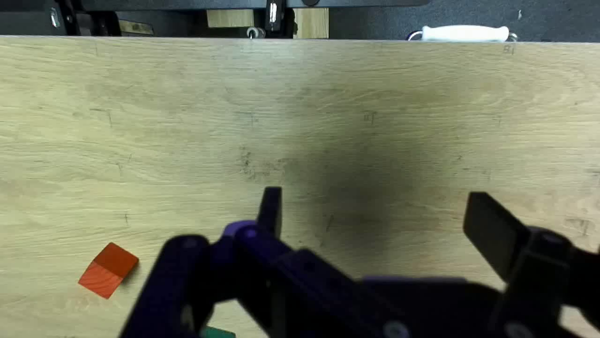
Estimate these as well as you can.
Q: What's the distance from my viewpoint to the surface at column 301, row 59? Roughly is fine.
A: Around 13 inches
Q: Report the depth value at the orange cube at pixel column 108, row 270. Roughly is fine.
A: Around 15 inches
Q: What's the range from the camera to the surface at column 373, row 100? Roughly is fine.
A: Around 14 inches
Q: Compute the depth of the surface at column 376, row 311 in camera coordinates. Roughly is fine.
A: Around 3 inches
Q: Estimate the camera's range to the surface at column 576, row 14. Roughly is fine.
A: Around 43 inches
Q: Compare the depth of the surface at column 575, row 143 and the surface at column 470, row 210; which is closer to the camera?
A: The surface at column 470, row 210
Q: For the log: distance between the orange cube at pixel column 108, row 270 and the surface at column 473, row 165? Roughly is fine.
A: Around 17 inches
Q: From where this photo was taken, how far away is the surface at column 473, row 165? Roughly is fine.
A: Around 15 inches
